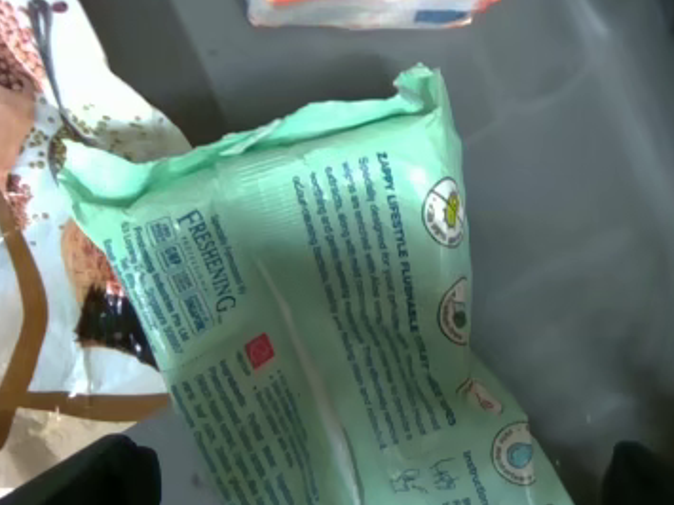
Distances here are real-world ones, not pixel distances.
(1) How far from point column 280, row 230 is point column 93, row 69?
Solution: Looks like 4.4 cm.
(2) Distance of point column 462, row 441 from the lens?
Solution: I'd say 12.6 cm.
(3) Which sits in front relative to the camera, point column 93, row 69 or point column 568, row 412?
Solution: It looks like point column 93, row 69 is nearer.
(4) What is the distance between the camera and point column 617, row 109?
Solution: Looks like 14.9 cm.
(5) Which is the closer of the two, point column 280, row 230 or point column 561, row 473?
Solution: Pretty sure it's point column 280, row 230.
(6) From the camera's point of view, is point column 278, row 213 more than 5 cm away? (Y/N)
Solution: Y
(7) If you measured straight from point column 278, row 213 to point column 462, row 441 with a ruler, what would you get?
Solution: Best guess: 6.0 cm.
